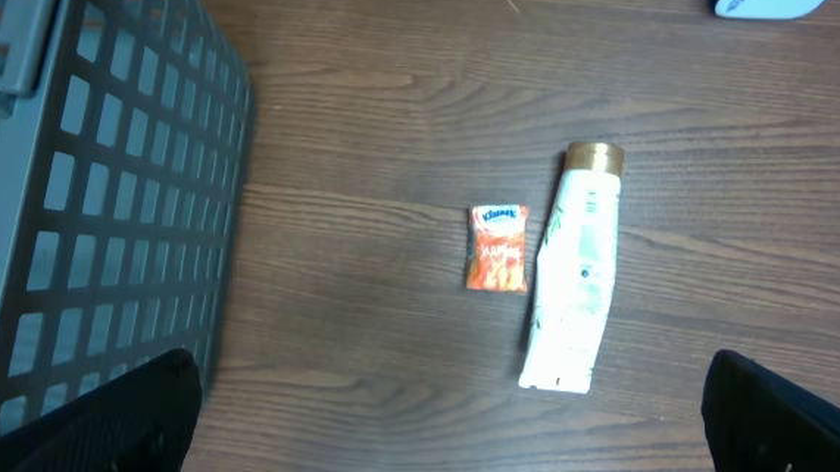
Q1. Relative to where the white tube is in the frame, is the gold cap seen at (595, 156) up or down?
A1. Up.

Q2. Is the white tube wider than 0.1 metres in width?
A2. No.

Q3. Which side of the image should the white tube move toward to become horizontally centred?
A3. Left.

